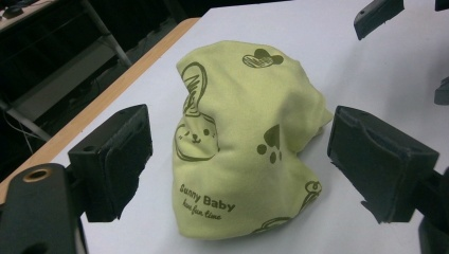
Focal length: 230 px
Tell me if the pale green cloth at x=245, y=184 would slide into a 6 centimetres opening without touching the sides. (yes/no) no
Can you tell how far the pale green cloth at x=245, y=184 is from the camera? Maybe 15.1 centimetres.
